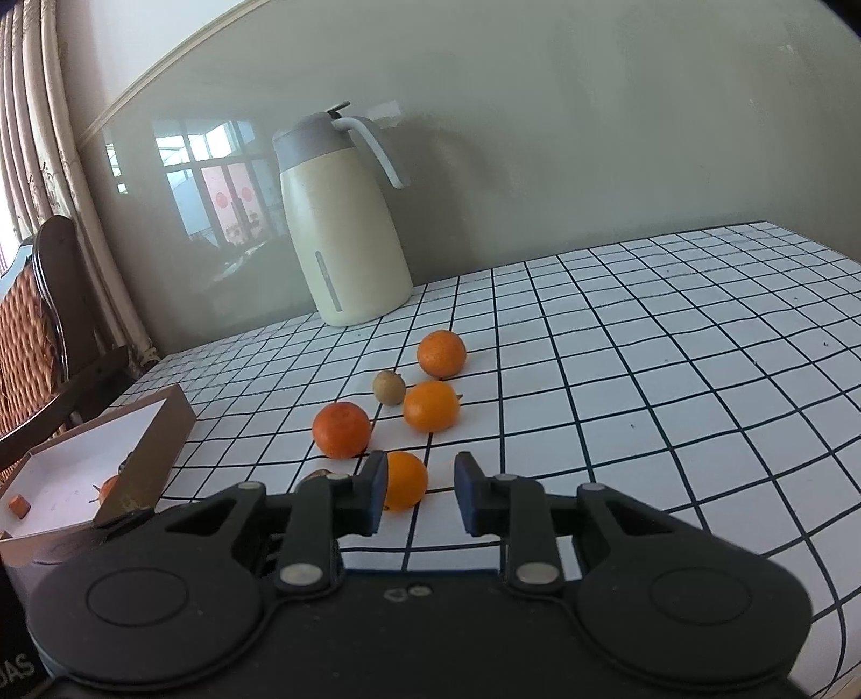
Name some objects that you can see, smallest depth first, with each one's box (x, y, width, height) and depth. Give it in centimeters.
1. orange fruit: [384, 451, 44, 60]; 20.1 cm
2. orange fruit: [312, 401, 60, 58]; 25.3 cm
3. orange fruit: [403, 381, 57, 51]; 25.3 cm
4. small brown fruit: [372, 370, 34, 36]; 30.1 cm
5. orange fruit: [417, 330, 50, 49]; 31.1 cm
6. cream thermos jug: [273, 102, 139, 224]; 45.4 cm

